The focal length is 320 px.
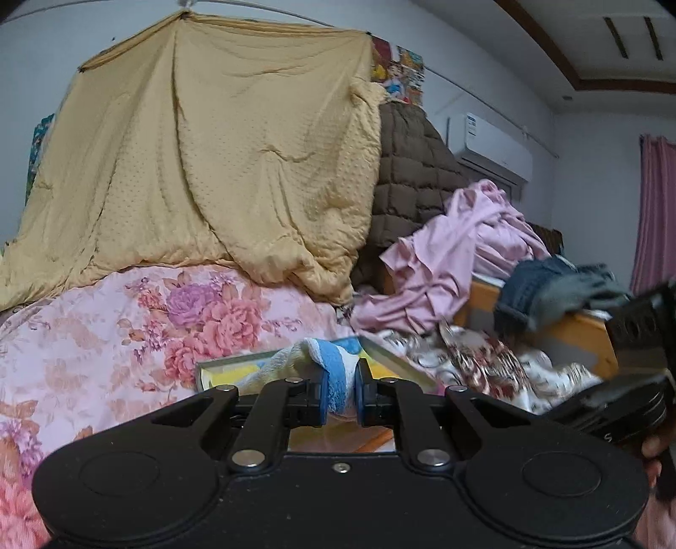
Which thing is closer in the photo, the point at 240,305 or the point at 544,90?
the point at 240,305

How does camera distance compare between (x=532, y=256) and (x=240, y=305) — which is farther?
(x=532, y=256)

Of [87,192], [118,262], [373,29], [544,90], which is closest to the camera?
[118,262]

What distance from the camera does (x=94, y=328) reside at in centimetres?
47.8

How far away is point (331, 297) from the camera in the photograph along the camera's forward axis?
2.863ft

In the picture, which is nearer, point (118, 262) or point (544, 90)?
point (118, 262)

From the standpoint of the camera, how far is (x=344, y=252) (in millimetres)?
854

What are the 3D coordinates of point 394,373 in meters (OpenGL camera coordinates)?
(0.100, -0.155, -0.582)

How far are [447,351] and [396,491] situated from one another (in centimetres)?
55.7

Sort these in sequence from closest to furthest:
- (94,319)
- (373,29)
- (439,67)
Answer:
1. (94,319)
2. (373,29)
3. (439,67)

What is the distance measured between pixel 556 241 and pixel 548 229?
193 millimetres

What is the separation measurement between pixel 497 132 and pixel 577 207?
142.2 centimetres

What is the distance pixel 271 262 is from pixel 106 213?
0.493 meters

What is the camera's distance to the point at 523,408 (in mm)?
399

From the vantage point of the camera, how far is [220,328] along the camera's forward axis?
65.1 cm

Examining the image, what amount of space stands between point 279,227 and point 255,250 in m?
0.191

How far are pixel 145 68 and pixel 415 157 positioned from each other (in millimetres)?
1030

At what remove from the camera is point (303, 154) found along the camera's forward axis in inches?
39.88

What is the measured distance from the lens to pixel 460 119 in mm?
1510

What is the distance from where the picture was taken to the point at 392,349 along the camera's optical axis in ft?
2.013

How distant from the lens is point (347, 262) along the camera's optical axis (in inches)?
34.27

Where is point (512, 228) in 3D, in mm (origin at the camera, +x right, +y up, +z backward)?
(477, 178, -780)

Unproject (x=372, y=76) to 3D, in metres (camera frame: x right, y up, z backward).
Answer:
(0.150, 1.043, -1.272)
